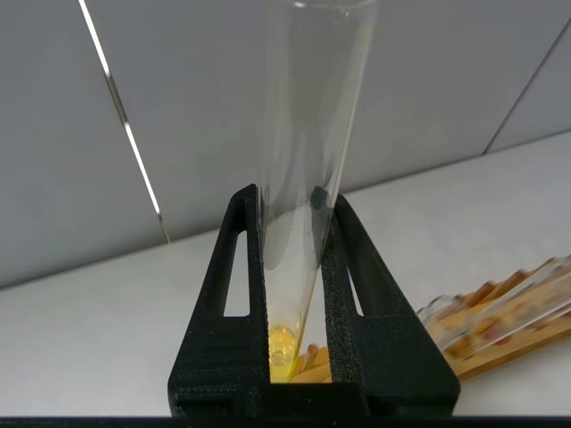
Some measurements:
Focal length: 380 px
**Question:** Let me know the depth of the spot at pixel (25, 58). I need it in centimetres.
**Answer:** 22 centimetres

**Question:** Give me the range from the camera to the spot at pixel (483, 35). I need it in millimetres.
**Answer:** 353 millimetres

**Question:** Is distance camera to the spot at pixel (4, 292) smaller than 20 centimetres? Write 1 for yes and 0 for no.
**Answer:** 0

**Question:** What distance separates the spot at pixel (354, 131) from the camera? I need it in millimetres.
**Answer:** 388 millimetres

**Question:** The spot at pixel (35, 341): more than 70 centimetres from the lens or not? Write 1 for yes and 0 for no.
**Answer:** 0

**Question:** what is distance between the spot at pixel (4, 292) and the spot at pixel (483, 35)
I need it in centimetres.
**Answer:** 52 centimetres

